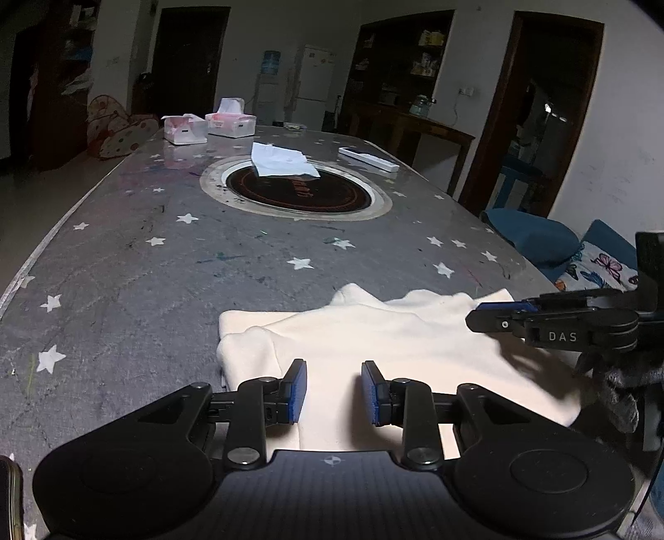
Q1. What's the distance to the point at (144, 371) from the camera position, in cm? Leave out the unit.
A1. 16.4

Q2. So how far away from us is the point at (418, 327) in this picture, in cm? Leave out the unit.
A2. 21.9

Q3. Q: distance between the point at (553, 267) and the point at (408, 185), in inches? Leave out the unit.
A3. 47.0

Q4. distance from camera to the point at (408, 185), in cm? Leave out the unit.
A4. 62.3

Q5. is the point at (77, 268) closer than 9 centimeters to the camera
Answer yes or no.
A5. No.

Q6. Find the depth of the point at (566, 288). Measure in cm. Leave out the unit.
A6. 110.7

